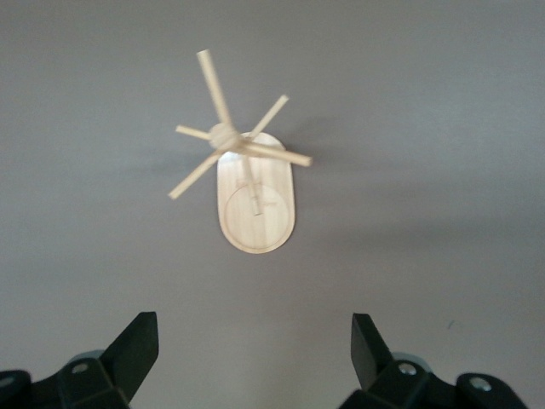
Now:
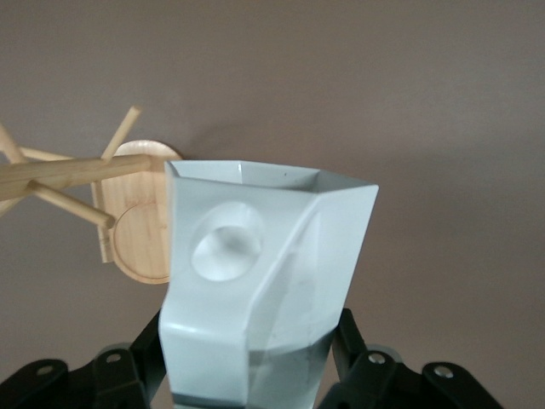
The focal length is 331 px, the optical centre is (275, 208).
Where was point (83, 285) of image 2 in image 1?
[196, 256]
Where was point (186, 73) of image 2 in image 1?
[289, 78]
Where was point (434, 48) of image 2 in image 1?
[494, 53]
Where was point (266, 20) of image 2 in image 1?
[354, 35]
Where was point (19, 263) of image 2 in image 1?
[145, 237]
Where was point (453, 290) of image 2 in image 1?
[516, 260]
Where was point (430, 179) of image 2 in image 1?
[492, 161]
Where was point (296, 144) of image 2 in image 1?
[378, 134]
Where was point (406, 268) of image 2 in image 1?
[473, 240]
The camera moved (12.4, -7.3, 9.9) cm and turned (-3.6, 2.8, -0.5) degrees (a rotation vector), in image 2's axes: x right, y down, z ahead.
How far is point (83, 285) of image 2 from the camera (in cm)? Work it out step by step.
In image 1: (196, 256)
Lens distortion: small
With the camera's turn undone = (196, 256) rotated by (3.6, -2.8, 0.5) degrees = (179, 235)
Parallax in x = 179 - 83 = 96 px
Pixels from centre = 179 - 275 = -96 px
Depth = (focal length * move right - pixels from centre * move ahead) / parallax = (331 * 12.4 - (-96) * 9.9) / 96 = (4104.4 - (-950.4)) / 96 = 5054.8 / 96 = 52.7 cm
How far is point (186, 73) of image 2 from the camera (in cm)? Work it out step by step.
In image 1: (289, 78)
Lens distortion: small
With the camera's turn undone = (289, 78) rotated by (3.6, -2.8, 0.5) degrees = (274, 54)
Parallax in x = 274 - 186 = 88 px
Pixels from centre = 274 - 275 = -1 px
Depth = (focal length * move right - pixels from centre * move ahead) / parallax = (331 * 12.4 - (-1) * 9.9) / 88 = (4104.4 - (-9.9)) / 88 = 4114.3 / 88 = 46.8 cm
